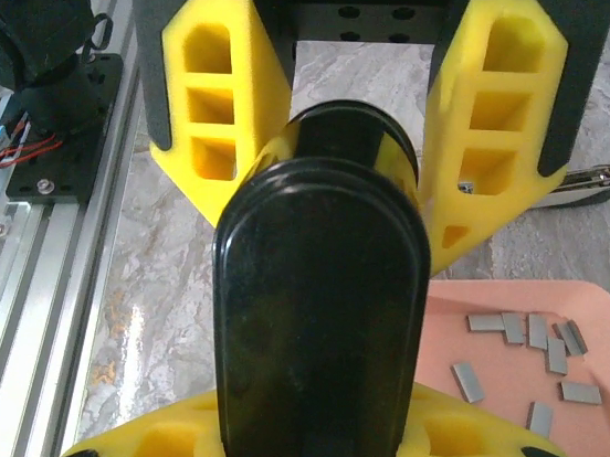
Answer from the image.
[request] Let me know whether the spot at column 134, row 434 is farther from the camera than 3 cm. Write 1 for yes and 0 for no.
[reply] 1
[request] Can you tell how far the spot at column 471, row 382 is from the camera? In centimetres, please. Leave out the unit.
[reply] 29.5
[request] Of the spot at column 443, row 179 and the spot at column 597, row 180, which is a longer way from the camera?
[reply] spot at column 597, row 180
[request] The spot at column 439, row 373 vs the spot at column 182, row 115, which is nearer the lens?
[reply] spot at column 182, row 115
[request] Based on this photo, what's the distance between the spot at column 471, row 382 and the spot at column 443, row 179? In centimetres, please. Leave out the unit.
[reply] 24.9
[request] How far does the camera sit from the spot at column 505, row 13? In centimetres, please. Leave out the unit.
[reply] 8.2
